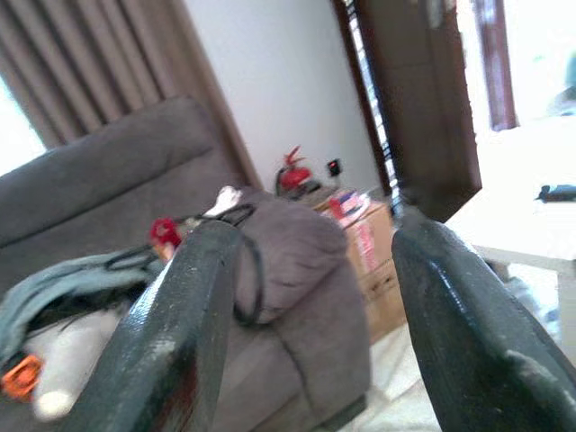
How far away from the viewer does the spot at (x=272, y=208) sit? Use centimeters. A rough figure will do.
Maybe 95 centimeters.
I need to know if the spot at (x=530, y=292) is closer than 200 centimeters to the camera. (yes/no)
Yes
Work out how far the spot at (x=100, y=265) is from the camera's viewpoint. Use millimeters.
About 913 millimeters from the camera.
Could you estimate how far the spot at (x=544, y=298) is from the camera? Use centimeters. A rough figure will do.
Looks like 110 centimeters.
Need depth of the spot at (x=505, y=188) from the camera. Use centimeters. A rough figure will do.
107 centimeters.
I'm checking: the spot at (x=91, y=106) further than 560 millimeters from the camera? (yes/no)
Yes
